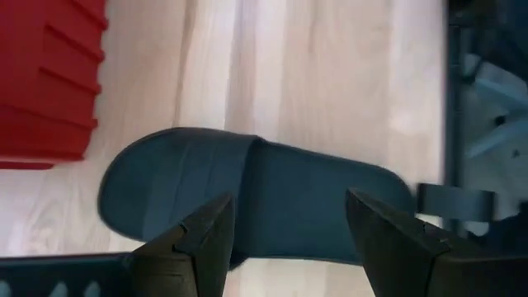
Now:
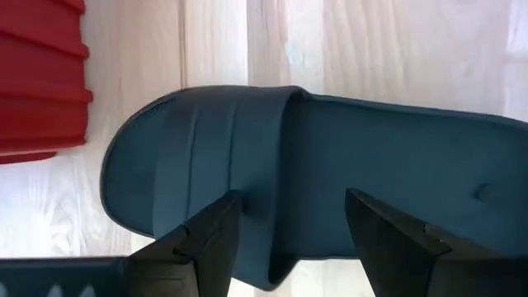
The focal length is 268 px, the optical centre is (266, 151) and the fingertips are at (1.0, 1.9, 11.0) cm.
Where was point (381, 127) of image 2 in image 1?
[311, 167]
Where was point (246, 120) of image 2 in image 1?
[222, 153]
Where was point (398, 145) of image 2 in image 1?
[321, 180]
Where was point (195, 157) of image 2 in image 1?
[185, 177]
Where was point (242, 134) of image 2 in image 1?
[219, 162]
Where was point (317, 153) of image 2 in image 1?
[267, 181]
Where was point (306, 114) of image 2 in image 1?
[264, 154]
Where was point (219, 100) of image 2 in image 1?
[207, 138]
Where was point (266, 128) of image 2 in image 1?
[235, 160]
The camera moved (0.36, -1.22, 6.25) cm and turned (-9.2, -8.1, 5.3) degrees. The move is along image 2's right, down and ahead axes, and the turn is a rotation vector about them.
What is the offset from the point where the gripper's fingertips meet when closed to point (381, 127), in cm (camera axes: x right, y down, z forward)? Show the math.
Match in image 1: (311, 167)
Lens distortion: small
Corrected for the turn = (311, 167) rotated by (9.2, 8.1, -5.3) degrees = (351, 117)
Parallax in x = 351 - 381 = -30 px
Pixels from centre = 351 - 266 = 85 px
Depth = (focal length * move right - pixels from centre * move ahead) / parallax = (268 * 0.36 - 85 * 6.25) / (-30) = (96.48 - 531.25) / (-30) = -434.77 / (-30) = 14.5 cm
Right of the camera = (x - centre x) * depth / focal length = (381 - 266) * 14.5 / 268 = 6.2 cm
Down from the camera = (y - centre y) * depth / focal length = (127 - 151) * 14.5 / 268 = -1.3 cm
From the fingertips = (right, down, depth) - fingertips = (6.2, -1.3, 14.5) - (1.0, 1.9, 11.0) = (5.2, -3.2, 3.5) cm
Would closing now pinch that exact spot? no
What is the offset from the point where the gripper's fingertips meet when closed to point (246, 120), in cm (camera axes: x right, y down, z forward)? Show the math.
Match in image 1: (222, 153)
Lens distortion: small
Corrected for the turn = (222, 153) rotated by (9.2, 8.1, -5.3) degrees = (258, 112)
Parallax in x = 258 - 246 = 12 px
Pixels from centre = 258 - 266 = -8 px
Depth = (focal length * move right - pixels from centre * move ahead) / parallax = (268 * 0.36 - (-8) * 6.25) / 12 = (96.48 - (-50)) / 12 = 146.48 / 12 = 12.2 cm
Right of the camera = (x - centre x) * depth / focal length = (246 - 266) * 12.2 / 268 = -0.9 cm
Down from the camera = (y - centre y) * depth / focal length = (120 - 151) * 12.2 / 268 = -1.4 cm
From the fingertips = (right, down, depth) - fingertips = (-0.9, -1.4, 12.2) - (1.0, 1.9, 11.0) = (-1.9, -3.3, 1.2) cm
Would closing now pinch that exact spot? no
